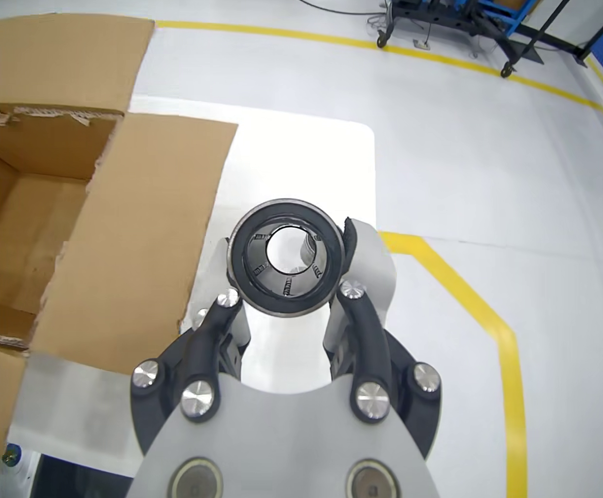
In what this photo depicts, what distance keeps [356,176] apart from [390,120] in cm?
115.1

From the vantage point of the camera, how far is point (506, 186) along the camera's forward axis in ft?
3.98

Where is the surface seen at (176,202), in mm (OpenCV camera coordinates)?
(-104, -38, 186)

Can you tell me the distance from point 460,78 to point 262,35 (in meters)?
1.40

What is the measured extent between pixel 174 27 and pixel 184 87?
0.67 meters

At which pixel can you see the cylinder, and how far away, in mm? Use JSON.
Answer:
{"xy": [286, 256], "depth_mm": 359}

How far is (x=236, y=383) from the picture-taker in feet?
0.21

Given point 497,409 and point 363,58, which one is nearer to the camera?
point 497,409

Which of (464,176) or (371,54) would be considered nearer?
(464,176)

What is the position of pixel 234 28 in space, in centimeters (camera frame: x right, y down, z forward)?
(-46.9, -152.9, 146.6)

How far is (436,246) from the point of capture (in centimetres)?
106.1

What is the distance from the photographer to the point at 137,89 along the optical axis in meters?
1.23

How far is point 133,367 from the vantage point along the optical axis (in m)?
0.15

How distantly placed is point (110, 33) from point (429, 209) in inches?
48.37

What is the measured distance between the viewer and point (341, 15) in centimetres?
161.6

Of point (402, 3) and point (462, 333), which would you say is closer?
point (462, 333)

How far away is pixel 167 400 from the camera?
68mm

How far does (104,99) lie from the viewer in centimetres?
21.5
